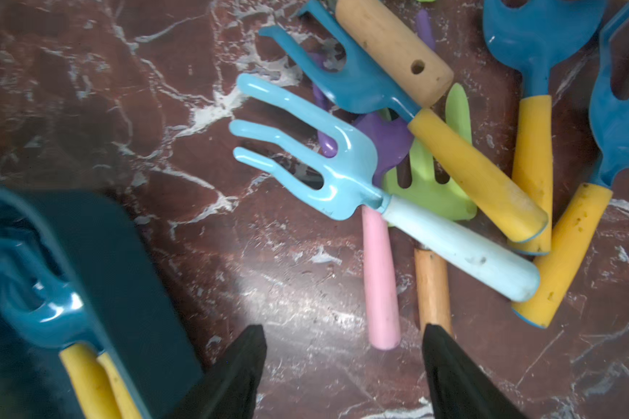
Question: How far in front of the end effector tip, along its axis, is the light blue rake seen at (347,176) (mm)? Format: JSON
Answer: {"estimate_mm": 93}

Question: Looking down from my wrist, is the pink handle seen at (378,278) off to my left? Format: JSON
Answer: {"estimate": false}

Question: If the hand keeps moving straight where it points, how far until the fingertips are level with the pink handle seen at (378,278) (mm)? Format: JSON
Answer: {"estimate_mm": 73}

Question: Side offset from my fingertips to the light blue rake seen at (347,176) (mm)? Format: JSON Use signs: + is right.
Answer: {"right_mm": 2}

